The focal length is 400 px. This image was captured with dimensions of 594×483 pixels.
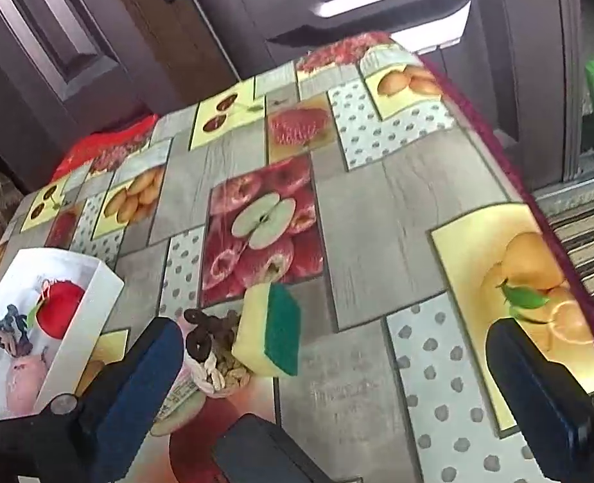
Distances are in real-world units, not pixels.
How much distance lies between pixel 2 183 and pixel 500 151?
0.99 metres

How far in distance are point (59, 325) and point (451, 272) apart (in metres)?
0.38

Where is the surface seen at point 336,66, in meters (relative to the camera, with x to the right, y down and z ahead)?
(0.051, -0.240, 0.506)

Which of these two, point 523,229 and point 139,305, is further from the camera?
point 139,305

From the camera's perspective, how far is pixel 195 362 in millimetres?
261

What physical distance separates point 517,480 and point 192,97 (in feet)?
2.52

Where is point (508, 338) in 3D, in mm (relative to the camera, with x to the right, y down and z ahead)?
(55, 27, 93)

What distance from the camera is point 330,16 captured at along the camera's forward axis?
28.15 inches

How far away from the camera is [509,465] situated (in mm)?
168

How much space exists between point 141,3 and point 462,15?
649 mm

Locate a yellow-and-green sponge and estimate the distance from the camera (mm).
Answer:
(270, 331), 259 mm

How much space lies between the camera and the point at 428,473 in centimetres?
19.0

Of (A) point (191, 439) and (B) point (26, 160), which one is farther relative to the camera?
(B) point (26, 160)

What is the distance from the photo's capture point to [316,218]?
352mm

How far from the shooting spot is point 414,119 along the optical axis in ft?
1.21

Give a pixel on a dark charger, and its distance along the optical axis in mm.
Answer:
(269, 472), 195 mm

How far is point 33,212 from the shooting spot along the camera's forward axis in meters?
0.65

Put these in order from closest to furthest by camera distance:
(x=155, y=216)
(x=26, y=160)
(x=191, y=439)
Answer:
(x=191, y=439), (x=155, y=216), (x=26, y=160)

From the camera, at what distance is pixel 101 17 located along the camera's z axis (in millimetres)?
688
